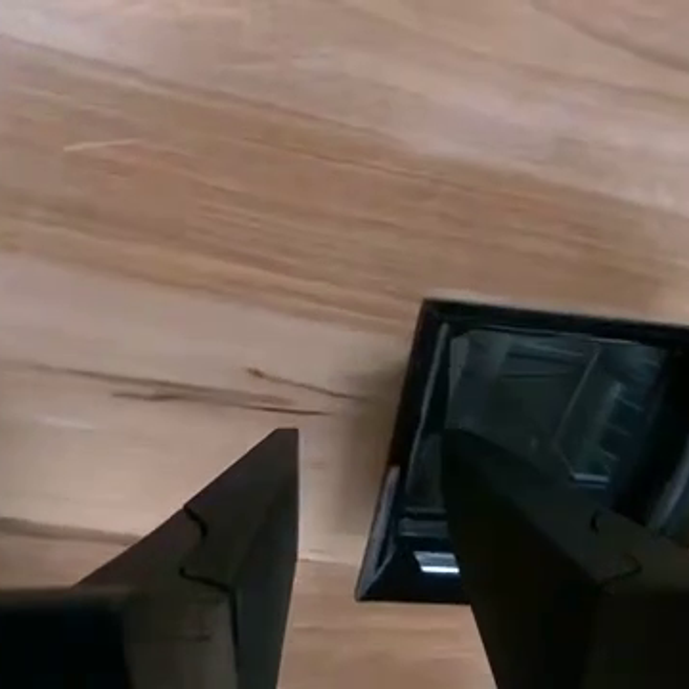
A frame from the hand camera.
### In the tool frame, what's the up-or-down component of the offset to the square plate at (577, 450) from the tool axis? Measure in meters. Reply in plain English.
Go 0.007 metres down.

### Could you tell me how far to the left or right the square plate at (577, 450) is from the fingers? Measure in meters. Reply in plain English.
About 0.041 metres right.

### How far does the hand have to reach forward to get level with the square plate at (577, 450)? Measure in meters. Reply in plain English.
Approximately 0.013 metres.

